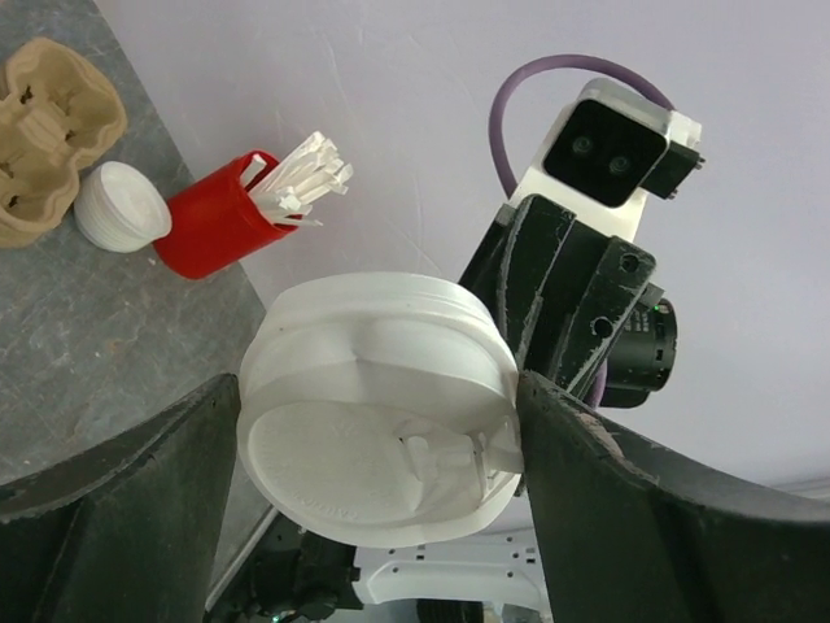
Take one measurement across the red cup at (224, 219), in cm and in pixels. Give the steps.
Physical size ≈ 9.8 cm
Endpoints: (203, 179), (243, 256)
Size in pixels = √((243 - 203)² + (256 - 179)²) = 87 px
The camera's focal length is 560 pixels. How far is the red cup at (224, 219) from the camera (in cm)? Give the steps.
Depth = focal length × physical size / size in pixels = 560 × 9.8 / 87 = 63.1 cm
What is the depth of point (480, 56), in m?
0.65
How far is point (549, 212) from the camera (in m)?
0.23
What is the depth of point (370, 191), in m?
0.75
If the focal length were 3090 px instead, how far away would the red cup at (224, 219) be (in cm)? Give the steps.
Depth = focal length × physical size / size in pixels = 3090 × 9.8 / 87 = 348.1 cm
